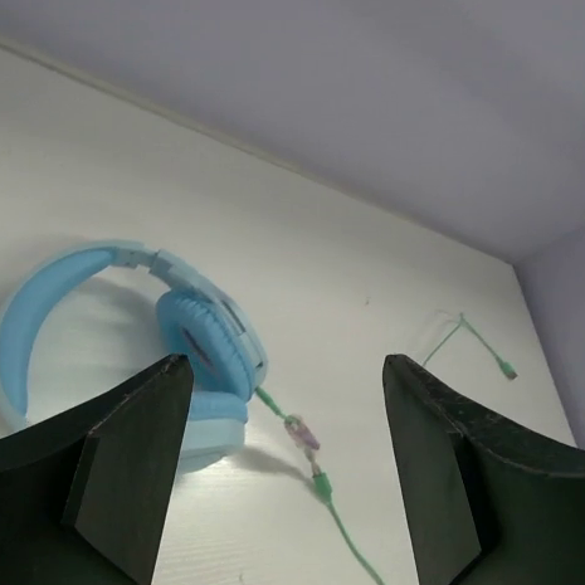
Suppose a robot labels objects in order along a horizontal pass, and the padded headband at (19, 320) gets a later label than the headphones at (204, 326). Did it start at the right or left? right
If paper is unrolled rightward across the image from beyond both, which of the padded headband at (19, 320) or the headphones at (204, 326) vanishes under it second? the headphones
